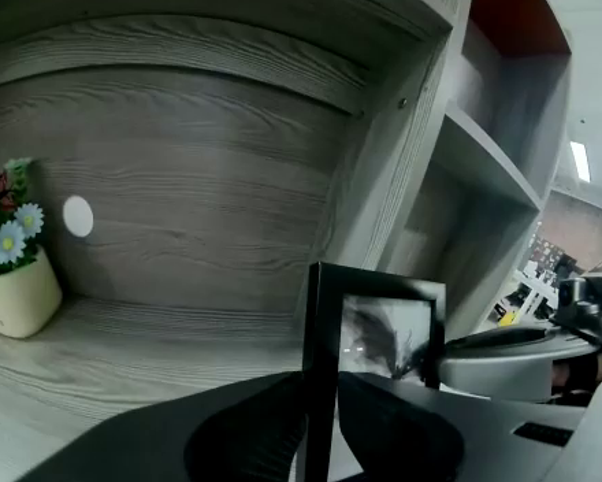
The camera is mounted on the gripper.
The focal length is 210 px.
<question>Which of these two is further from the camera: the spot at pixel (x=450, y=92), the spot at pixel (x=450, y=141)?</question>
<answer>It's the spot at pixel (x=450, y=141).</answer>
<question>Can you tell if the spot at pixel (x=398, y=258) is closer to the camera than the spot at pixel (x=278, y=237)? (Y/N)</question>
<answer>N.</answer>
<question>What is the Euclidean distance between the spot at pixel (x=422, y=126) and the spot at pixel (x=278, y=237), in millimeters?</question>
<answer>The distance is about 194 mm.</answer>
